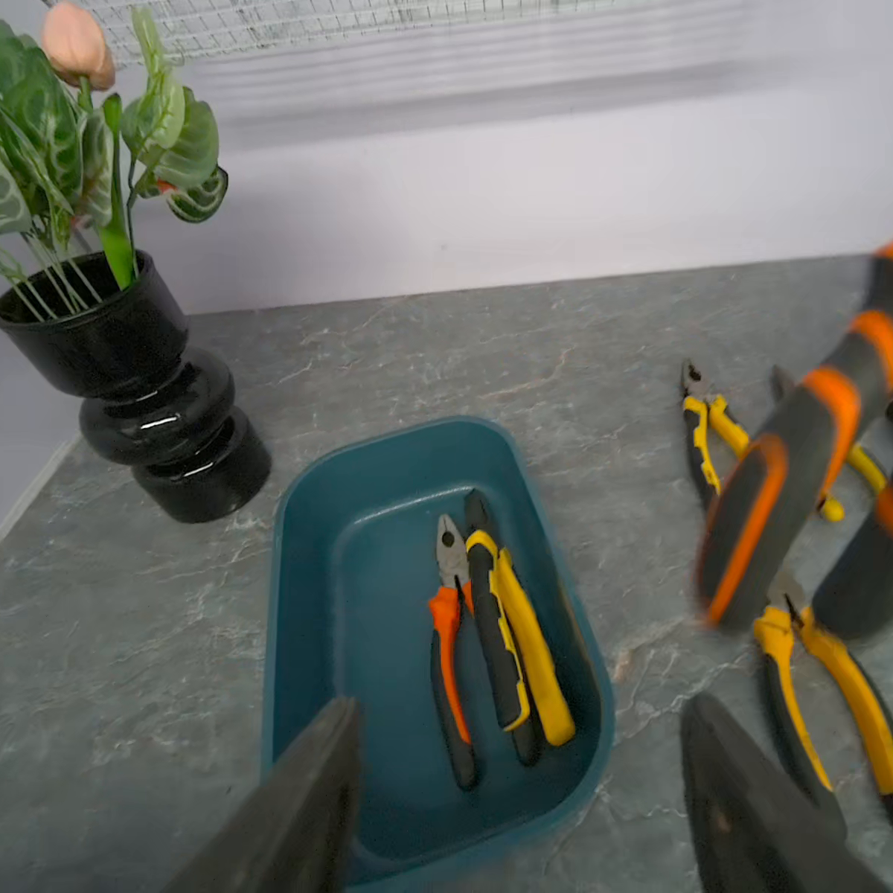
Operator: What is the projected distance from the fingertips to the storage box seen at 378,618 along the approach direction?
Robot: Approximately 19.2 centimeters.
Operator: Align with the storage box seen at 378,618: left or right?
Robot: Left.
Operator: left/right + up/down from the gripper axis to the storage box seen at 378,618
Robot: Left: 9.0 centimeters, then down: 16.8 centimeters.
